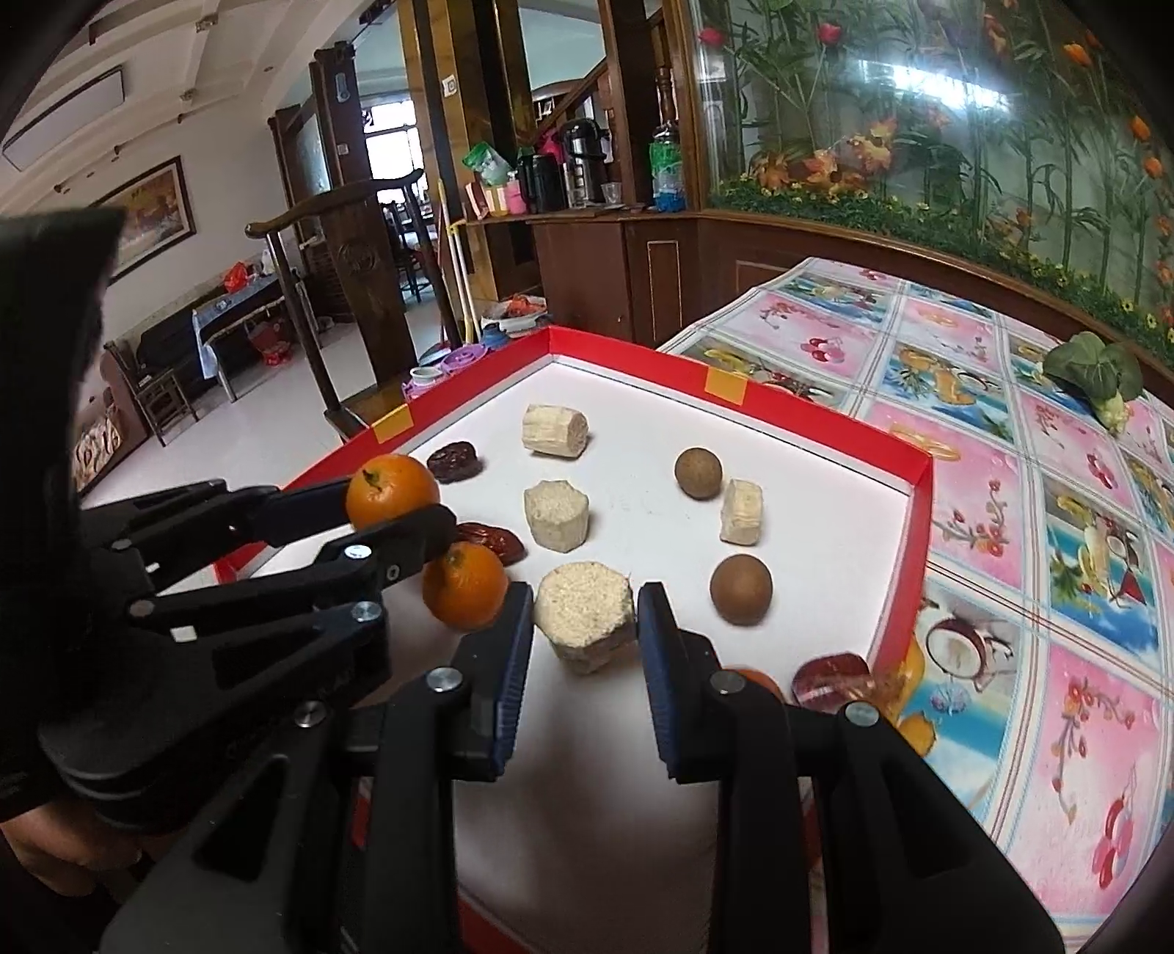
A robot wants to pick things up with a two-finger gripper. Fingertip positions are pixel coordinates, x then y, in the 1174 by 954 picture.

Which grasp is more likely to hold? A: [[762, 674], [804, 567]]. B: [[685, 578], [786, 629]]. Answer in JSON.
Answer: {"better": "B", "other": "slips"}

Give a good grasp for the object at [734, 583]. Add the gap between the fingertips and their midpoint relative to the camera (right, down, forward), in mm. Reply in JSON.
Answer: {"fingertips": [[682, 579], [792, 618]], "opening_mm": 46, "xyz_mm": [58, 43, 158]}

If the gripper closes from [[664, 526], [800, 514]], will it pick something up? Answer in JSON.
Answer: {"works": true}

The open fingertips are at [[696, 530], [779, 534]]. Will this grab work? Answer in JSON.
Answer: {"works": true}

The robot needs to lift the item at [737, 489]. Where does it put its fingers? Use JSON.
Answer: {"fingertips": [[696, 518], [780, 527]]}

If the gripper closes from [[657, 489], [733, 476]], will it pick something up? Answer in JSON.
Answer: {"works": true}

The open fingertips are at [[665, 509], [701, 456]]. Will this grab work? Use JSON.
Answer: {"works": true}

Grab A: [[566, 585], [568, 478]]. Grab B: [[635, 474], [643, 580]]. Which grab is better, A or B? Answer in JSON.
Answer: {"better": "A", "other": "misses"}

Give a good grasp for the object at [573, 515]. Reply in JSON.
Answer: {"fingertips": [[512, 524], [608, 520]]}

